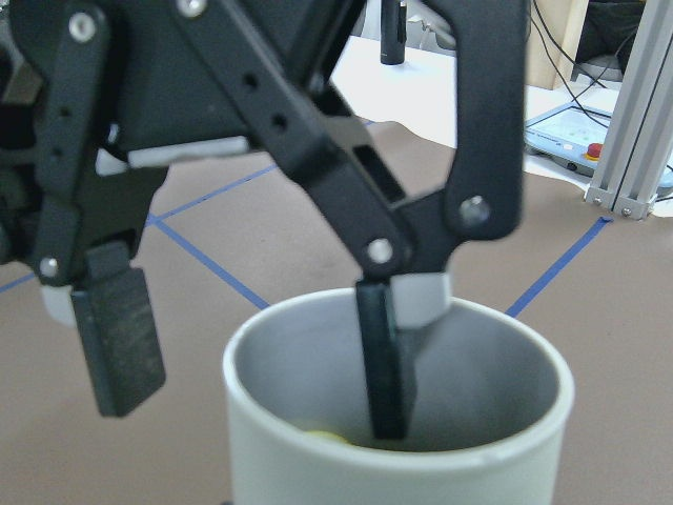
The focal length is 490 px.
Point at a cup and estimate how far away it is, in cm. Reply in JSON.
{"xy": [496, 389], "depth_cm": 14.4}
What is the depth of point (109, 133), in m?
0.118
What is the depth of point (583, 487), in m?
0.318
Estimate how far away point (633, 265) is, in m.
0.491
